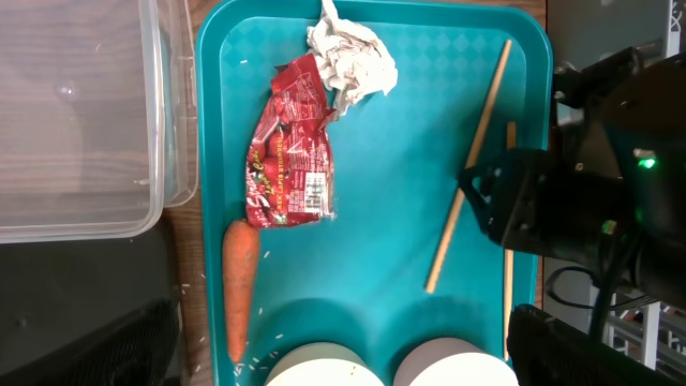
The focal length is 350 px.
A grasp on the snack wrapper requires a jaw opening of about 6 cm.
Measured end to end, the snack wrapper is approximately 13 cm.
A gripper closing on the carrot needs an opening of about 2 cm.
